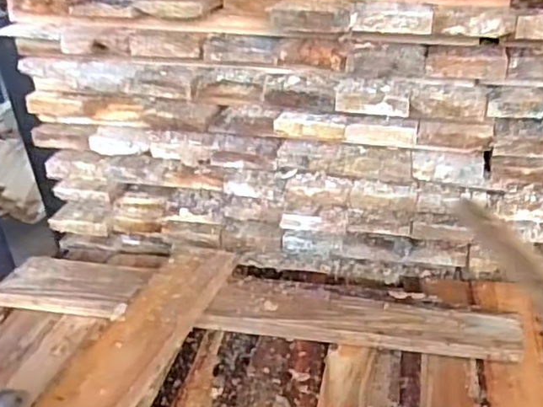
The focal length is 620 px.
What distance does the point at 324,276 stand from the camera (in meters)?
0.712

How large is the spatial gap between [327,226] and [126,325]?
0.791 feet

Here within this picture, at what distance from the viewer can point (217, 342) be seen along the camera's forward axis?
0.620 m

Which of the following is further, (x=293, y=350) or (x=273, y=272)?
(x=273, y=272)

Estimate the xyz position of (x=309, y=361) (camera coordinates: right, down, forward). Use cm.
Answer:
(3.6, 15.1, 58.6)

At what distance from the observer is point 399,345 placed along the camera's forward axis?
585mm

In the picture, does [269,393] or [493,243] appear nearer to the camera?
[493,243]

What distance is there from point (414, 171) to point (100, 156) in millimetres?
360

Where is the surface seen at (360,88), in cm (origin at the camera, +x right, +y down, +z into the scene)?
(8.7, -11.3, 60.2)

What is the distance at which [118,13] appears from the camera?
63.4 cm

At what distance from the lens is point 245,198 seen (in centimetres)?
71.8

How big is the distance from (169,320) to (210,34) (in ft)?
0.958

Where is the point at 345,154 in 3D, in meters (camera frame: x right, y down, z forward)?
(0.079, -0.052, 0.654)

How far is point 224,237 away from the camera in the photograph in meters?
0.741

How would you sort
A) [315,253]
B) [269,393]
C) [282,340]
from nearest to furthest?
[269,393] → [282,340] → [315,253]

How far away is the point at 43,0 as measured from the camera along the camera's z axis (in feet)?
2.182

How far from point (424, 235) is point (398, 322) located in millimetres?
123

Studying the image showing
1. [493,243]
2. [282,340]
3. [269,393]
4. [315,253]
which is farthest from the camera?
[315,253]

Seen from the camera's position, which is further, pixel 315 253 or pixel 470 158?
pixel 315 253

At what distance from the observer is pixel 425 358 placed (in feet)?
1.898

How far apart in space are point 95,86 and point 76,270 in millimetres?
211

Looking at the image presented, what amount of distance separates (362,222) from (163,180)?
0.233 metres

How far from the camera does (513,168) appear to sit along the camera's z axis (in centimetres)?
62.0
